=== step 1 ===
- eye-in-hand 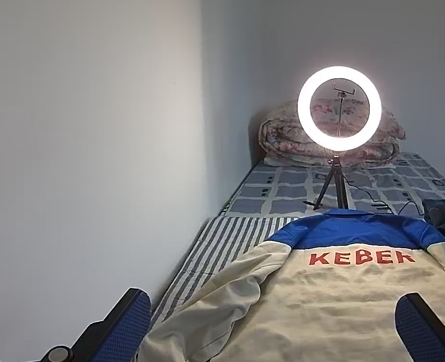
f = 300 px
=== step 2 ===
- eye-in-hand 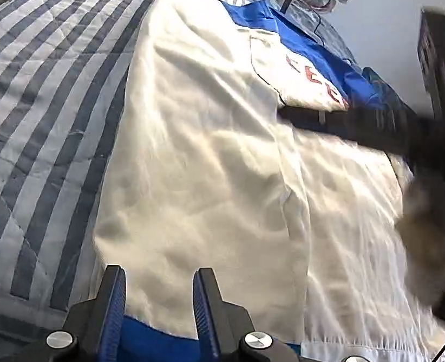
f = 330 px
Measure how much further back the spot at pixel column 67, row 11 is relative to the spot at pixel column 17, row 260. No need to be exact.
14 centimeters.
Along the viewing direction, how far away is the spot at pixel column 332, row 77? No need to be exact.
74 centimeters.
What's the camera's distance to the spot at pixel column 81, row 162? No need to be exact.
22 centimeters.
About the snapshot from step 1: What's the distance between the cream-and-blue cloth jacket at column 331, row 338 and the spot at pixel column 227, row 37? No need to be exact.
112 centimeters.
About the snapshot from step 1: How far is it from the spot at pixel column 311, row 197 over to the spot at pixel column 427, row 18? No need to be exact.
152 centimeters.
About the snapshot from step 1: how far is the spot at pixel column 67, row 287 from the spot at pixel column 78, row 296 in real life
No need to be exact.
3 centimeters.
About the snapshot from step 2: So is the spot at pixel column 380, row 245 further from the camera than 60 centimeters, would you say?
No.
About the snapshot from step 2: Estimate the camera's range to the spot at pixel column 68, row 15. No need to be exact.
30 centimeters.
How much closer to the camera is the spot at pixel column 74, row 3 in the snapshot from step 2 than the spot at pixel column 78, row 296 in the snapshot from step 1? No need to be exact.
10 centimeters.
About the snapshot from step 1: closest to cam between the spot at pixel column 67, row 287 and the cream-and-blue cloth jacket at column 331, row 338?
The spot at pixel column 67, row 287.
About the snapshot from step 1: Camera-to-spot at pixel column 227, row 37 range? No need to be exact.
112 centimeters.
